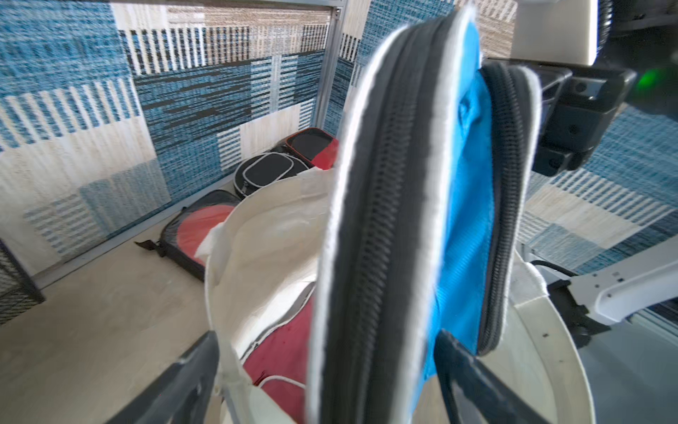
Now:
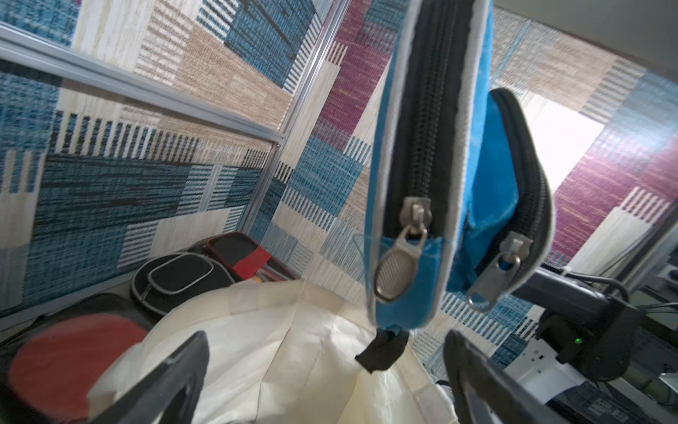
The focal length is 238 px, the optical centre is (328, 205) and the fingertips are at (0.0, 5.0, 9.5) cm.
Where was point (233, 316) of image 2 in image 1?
[306, 200]
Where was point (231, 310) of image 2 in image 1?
[302, 195]
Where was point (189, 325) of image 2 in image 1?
[268, 209]
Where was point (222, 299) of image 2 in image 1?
[293, 186]
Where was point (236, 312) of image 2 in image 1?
[308, 197]
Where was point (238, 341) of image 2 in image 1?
[313, 221]
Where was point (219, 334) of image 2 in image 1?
[295, 216]
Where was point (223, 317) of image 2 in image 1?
[297, 202]
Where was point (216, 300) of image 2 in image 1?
[287, 187]
